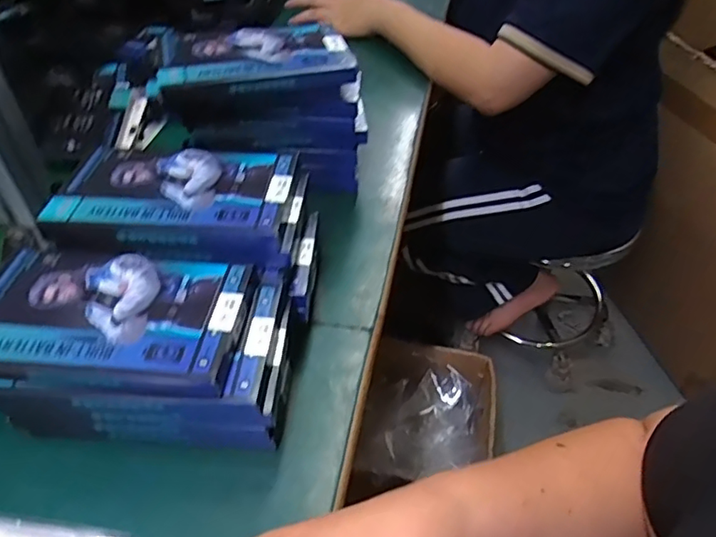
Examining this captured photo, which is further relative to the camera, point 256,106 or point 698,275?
point 698,275

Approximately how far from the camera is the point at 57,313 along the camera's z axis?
0.346 metres

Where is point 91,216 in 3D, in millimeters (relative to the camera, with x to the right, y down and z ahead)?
(-181, -35, 386)

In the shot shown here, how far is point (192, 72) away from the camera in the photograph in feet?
1.528

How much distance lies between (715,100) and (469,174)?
428 mm

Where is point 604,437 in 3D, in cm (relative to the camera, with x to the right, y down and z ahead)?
(14.1, 9.7, 31.3)

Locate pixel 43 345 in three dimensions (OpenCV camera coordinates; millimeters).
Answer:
(-181, 44, 329)

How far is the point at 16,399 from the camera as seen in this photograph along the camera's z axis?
1.118ft

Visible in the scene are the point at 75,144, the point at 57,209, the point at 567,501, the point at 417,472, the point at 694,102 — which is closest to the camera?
the point at 567,501

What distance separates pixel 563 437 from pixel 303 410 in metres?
0.176

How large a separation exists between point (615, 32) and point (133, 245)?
2.251 feet

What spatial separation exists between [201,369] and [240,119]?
0.284 meters

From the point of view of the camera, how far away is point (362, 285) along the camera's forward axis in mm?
487

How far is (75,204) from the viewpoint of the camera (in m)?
0.393

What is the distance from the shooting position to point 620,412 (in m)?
1.218

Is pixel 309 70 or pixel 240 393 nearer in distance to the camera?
pixel 240 393

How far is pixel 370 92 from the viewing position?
784mm

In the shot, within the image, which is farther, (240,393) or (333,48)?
(333,48)

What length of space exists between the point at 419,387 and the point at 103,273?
65.4cm

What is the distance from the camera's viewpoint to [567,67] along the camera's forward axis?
67.3cm

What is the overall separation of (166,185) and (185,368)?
0.153 m

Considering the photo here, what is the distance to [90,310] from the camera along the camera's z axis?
1.138 ft

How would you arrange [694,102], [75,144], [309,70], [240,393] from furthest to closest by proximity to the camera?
[694,102]
[75,144]
[309,70]
[240,393]
